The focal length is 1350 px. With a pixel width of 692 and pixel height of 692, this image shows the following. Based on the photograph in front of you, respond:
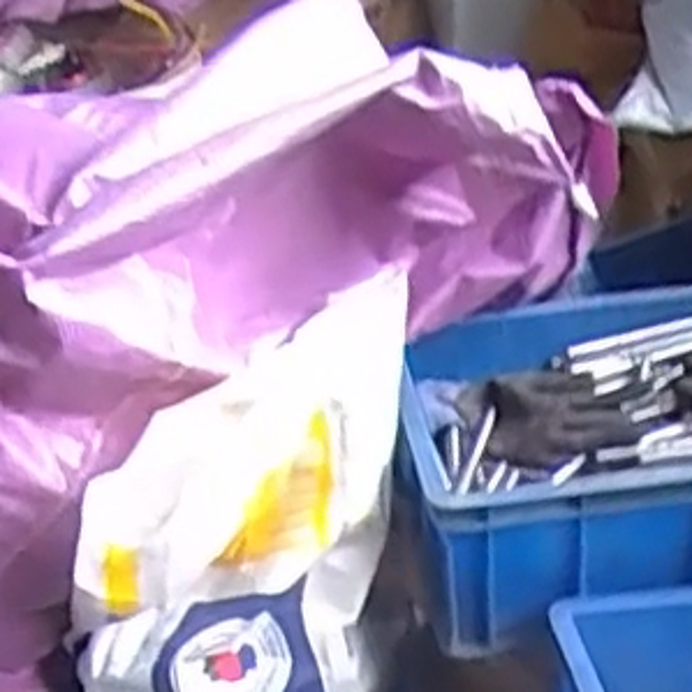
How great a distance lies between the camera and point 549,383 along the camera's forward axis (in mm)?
1127

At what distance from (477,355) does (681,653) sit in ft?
1.062

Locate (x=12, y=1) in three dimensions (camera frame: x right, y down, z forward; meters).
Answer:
(-0.384, -0.398, 1.600)

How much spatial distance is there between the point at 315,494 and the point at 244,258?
0.645 feet

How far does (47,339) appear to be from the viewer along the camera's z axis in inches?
33.33

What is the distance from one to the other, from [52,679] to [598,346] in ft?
1.730

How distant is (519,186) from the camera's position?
999 mm

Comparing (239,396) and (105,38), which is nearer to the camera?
(239,396)

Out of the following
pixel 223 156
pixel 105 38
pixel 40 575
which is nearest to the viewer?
pixel 223 156

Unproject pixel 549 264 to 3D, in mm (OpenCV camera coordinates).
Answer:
(168, -67, 1109)

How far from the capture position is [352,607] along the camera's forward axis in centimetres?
102.2

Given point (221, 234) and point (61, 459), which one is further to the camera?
point (221, 234)

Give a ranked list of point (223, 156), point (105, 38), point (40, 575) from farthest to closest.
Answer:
point (105, 38), point (40, 575), point (223, 156)

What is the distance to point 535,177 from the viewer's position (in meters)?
0.974

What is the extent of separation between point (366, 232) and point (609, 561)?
0.333 m

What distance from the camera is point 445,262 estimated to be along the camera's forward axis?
1.135 metres

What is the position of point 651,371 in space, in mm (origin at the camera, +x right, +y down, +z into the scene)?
(256, 21, 1123)

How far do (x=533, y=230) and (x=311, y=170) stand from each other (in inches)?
7.07

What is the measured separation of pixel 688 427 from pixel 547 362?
16.1 centimetres

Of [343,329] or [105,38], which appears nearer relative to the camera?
[343,329]

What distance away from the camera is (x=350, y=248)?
1.121 metres

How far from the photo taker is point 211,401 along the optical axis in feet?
3.020

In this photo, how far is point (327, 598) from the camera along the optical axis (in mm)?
1011
